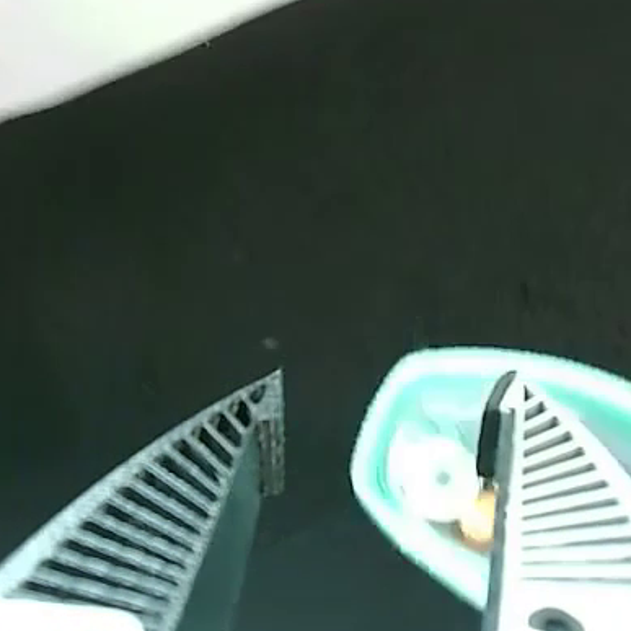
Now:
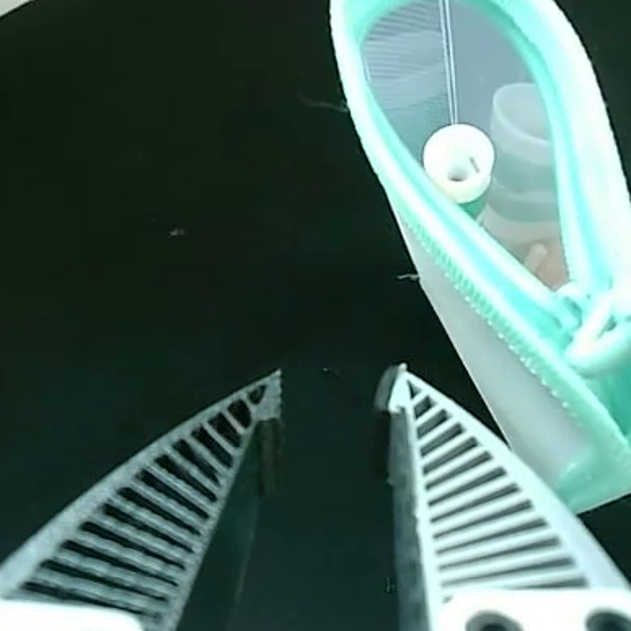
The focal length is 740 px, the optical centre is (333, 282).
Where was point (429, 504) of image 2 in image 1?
on the gripper
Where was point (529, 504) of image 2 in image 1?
on the gripper
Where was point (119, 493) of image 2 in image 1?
on the gripper
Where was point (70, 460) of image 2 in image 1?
hidden
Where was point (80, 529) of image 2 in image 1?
on the gripper
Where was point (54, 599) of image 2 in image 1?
on the gripper
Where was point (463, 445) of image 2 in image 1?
on the gripper
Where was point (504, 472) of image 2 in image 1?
on the gripper
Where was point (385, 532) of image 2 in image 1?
out of view
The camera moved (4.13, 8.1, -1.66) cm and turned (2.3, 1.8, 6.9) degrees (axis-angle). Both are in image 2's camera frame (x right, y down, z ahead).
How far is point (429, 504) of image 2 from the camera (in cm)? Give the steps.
Match in image 1: it moves with the camera, so can't triangulate
Depth by eye ~ 9.9 cm
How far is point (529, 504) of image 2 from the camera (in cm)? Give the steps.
Match in image 1: it moves with the camera, so can't triangulate
Depth by eye ~ 9.8 cm
